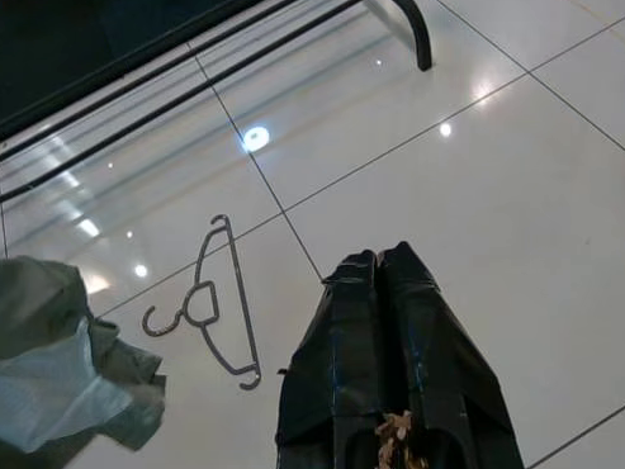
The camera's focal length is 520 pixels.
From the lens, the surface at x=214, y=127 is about 1089 millimetres away.
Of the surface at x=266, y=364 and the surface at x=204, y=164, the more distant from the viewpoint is the surface at x=204, y=164.
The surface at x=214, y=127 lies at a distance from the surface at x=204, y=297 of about 390 millimetres.
